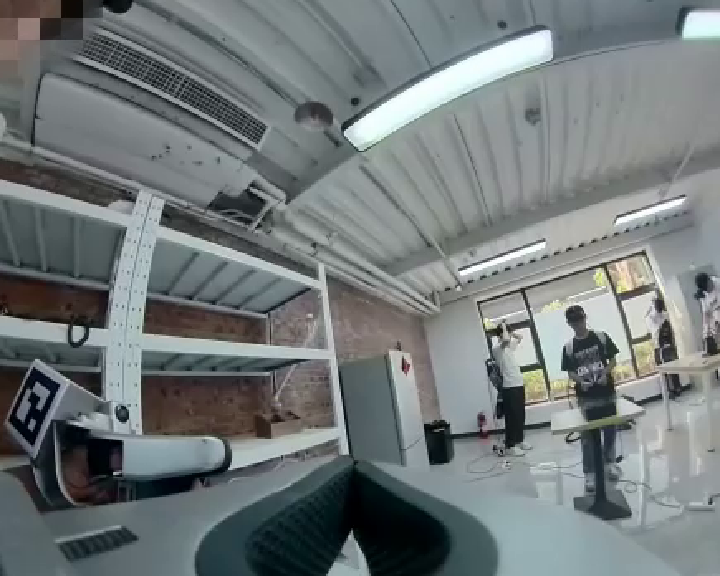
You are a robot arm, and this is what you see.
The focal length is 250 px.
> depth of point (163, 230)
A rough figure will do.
79cm.
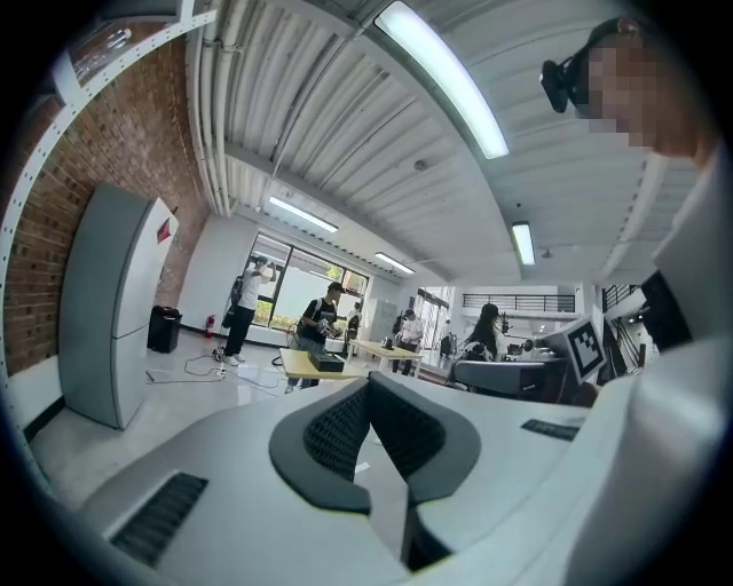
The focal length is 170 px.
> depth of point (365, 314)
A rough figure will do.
500cm.
